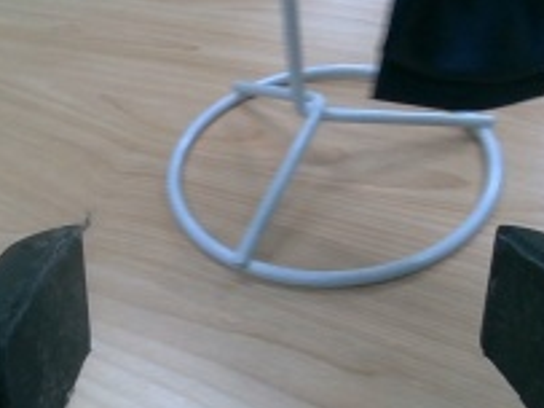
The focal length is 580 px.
is the camera less than 20 centimetres away from the surface at 156,213
Answer:
Nope.
Depth estimate for the surface at 491,103, please. In cm, please. Digits only.
Answer:
14.6
Checking: how far is the surface at 100,165 from my camera right now, in cm? Digits only.
Answer:
26.9
Which one is less deep in the scene, the surface at 68,170 or the surface at 357,218?
Answer:
surface at 357,218
i need the depth for the surface at 405,293
In cm, please. Digits only.
Answer:
19.9
At what distance from the camera does the surface at 368,103 appear, in cm? Digits only.
Answer:
27.9
Calculate the distance from the surface at 405,293 to the surface at 100,165. In cm, please. Digits only.
Answer:
15.1
